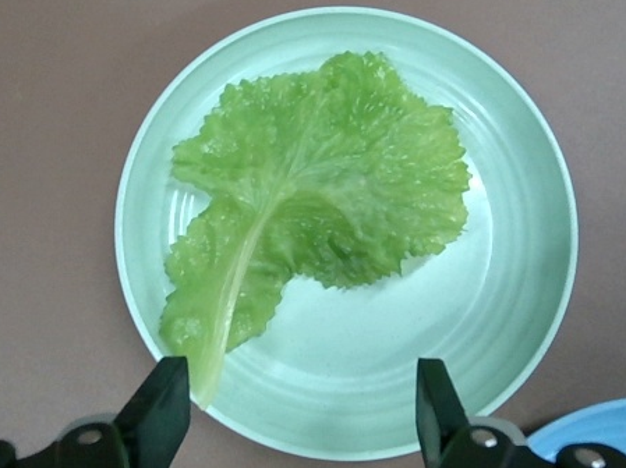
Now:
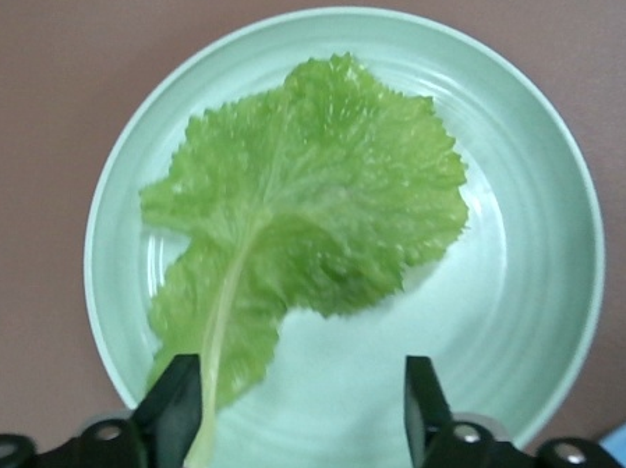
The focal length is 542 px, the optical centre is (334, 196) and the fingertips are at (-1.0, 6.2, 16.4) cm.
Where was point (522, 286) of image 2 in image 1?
[499, 287]
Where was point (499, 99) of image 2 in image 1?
[508, 120]
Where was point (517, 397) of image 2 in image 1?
[480, 380]
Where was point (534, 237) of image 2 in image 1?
[517, 247]
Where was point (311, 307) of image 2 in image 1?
[314, 276]
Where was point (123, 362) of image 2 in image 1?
[140, 298]
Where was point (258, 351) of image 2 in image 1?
[262, 307]
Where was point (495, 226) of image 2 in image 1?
[485, 231]
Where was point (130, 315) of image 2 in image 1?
[149, 257]
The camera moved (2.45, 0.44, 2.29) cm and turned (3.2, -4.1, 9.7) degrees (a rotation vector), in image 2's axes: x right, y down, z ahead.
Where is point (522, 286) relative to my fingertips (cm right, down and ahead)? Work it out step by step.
In image 1: (499, 287)
Lens distortion: small
Without the rotation = (499, 287) rotated by (-3.2, 4.1, -9.7) degrees = (560, 287)
Parallax in x = 560 − 522 = 38 px
Pixels from centre = 560 − 334 = 226 px
Depth = (focal length × move right − pixels from centre × move ahead) ÷ parallax = (542 × 2.45 − 226 × 2.29) ÷ 38 = (1327.9 − 517.54) ÷ 38 = 810.36 ÷ 38 = 21.3 cm
Right of the camera = (x − centre x) × depth ÷ focal length = (522 − 334) × 21.3 ÷ 542 = 7.4 cm
Down from the camera = (y − centre y) × depth ÷ focal length = (286 − 196) × 21.3 ÷ 542 = 3.5 cm
From the fingertips = (right, down, depth) − fingertips = (7.4, 3.5, 21.3) − (-1.0, 6.2, 16.4) = (8.4, -2.7, 4.9) cm
Between the fingers? no
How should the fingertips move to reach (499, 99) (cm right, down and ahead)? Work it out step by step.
In image 1: (508, 120)
Lens distortion: small
Without the rotation = (508, 120) rotated by (-3.2, 4.1, -9.7) degrees = (537, 117)
Parallax in x = 537 − 499 = 38 px
Pixels from centre = 537 − 334 = 203 px
Depth = (focal length × move right − pixels from centre × move ahead) ÷ parallax = (542 × 2.45 − 203 × 2.29) ÷ 38 = (1327.9 − 464.87) ÷ 38 = 863.03 ÷ 38 = 22.7 cm
Right of the camera = (x − centre x) × depth ÷ focal length = (499 − 334) × 22.7 ÷ 542 = 6.9 cm
Down from the camera = (y − centre y) × depth ÷ focal length = (99 − 196) × 22.7 ÷ 542 = -4.1 cm
From the fingertips = (right, down, depth) − fingertips = (6.9, -4.1, 22.7) − (-1.0, 6.2, 16.4) = (7.9, -10.3, 6.3) cm
Between the fingers? no
